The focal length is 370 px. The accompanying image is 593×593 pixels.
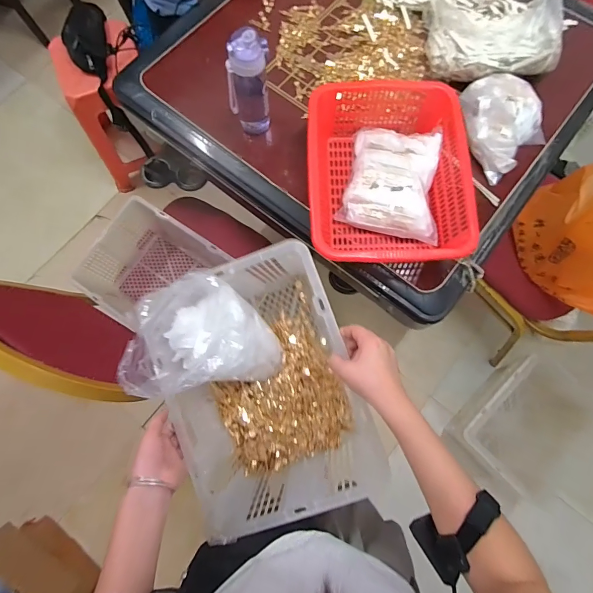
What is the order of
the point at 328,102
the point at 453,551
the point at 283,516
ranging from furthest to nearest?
the point at 328,102 → the point at 283,516 → the point at 453,551

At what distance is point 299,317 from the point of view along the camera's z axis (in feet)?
2.40

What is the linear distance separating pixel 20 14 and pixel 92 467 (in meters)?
2.17

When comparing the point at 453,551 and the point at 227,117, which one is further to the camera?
the point at 227,117

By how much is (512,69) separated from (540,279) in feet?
1.91

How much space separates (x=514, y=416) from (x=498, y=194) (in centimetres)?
90.2

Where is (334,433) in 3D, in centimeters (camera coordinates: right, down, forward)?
(7.1, 25.6, 70.3)

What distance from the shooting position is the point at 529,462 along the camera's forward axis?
133.1cm

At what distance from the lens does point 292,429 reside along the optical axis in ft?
2.23

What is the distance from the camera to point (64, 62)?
1222 mm

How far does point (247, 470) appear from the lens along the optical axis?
2.310 feet

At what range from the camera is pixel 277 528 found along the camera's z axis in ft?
1.79

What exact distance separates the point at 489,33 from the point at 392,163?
0.40 m

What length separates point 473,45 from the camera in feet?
2.81

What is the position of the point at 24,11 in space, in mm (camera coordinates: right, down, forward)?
(-1336, -1403, 1844)

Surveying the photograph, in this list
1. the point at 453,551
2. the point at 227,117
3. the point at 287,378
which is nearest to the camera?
the point at 453,551

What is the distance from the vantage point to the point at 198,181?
1129 millimetres

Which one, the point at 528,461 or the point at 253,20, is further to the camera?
the point at 528,461

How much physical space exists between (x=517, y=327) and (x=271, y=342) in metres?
0.91

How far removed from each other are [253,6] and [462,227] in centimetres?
81.3

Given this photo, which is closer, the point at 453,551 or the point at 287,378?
the point at 453,551

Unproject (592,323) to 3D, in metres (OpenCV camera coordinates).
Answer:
(1.080, 0.100, 1.369)

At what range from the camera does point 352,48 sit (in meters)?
0.94
